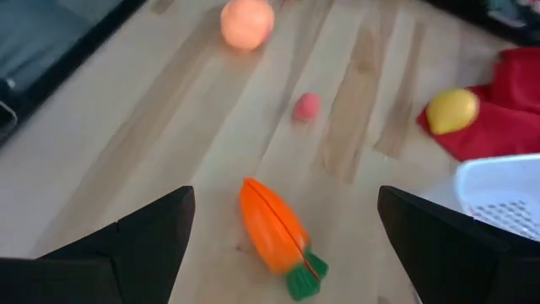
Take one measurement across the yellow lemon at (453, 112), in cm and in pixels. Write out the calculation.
Physical size ≈ 4.3 cm
Edge pixels: (448, 90), (457, 130)
Apparent size = √((457 - 448)² + (130 - 90)²) = 41 px
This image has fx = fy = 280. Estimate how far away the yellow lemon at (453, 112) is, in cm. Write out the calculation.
Depth = focal length × physical size / apparent size = 280 × 4.3 / 41 = 29.4 cm
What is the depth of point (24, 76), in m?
0.235
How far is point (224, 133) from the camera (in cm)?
25.2
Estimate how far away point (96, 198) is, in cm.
20.8
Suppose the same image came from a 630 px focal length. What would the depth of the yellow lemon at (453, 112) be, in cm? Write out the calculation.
Depth = focal length × physical size / apparent size = 630 × 4.3 / 41 = 66.1 cm
